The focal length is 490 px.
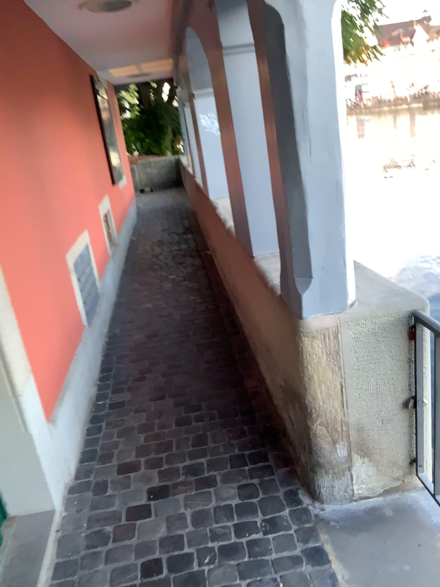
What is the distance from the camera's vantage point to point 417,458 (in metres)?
1.81

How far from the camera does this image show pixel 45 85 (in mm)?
3234

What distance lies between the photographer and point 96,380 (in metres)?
2.88

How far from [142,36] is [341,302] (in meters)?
3.74

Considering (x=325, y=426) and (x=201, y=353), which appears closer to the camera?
(x=325, y=426)

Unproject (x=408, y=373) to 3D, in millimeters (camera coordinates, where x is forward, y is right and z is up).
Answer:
(1700, 657, -301)

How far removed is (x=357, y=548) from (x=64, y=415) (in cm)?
140

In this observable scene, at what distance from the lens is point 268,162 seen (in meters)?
1.53

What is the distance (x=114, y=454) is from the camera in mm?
2250

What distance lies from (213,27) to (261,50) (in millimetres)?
837

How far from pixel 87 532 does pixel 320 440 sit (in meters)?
0.94

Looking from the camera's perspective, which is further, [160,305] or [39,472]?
[160,305]

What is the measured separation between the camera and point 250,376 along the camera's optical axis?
2699 mm

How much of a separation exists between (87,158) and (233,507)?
3678mm

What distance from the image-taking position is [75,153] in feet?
13.1

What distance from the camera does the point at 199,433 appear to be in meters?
2.32

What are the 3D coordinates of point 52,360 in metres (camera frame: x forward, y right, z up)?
(2.26, -0.77, -0.34)

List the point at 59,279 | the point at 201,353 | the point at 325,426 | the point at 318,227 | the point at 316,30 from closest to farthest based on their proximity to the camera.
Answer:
the point at 316,30 < the point at 318,227 < the point at 325,426 < the point at 59,279 < the point at 201,353

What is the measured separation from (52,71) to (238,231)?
2.05 meters

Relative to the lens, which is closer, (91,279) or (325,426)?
(325,426)

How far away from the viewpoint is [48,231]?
2619 mm

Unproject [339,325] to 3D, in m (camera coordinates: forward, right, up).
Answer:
(1.61, 0.40, -0.13)

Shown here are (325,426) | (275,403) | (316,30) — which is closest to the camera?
(316,30)
